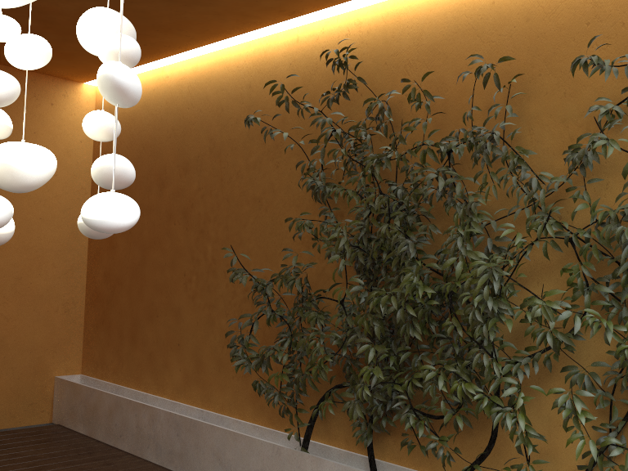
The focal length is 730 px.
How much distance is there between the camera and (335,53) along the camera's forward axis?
4.08m

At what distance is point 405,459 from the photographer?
3.91 metres

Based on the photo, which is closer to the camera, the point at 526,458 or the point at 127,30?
the point at 127,30

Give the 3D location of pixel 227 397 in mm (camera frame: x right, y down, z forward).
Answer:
(-595, 1118, 4970)

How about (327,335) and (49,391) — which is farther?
(49,391)

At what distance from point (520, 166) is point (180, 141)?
120 inches

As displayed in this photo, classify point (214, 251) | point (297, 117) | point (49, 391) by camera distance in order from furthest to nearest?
1. point (49, 391)
2. point (214, 251)
3. point (297, 117)

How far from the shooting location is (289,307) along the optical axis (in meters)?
4.60

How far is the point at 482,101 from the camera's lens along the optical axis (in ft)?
12.2

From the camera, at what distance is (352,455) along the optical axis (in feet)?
13.6

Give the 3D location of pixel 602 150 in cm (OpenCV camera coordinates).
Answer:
(116, -34, 297)

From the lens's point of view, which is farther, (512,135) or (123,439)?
(123,439)

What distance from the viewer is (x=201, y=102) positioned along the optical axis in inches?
212

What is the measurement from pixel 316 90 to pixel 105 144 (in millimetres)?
2582

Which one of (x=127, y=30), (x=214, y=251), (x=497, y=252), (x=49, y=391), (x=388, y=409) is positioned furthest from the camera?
(x=49, y=391)

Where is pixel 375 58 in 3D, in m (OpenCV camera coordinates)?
(0.36, -1.03, 4.22)

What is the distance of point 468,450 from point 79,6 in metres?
3.44

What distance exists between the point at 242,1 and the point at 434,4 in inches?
44.4

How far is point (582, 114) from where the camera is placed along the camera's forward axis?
132 inches

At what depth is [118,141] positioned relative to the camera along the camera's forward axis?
6.18 m

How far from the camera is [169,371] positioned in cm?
547

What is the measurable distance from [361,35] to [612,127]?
1646 mm

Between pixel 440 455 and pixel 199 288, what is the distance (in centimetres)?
244
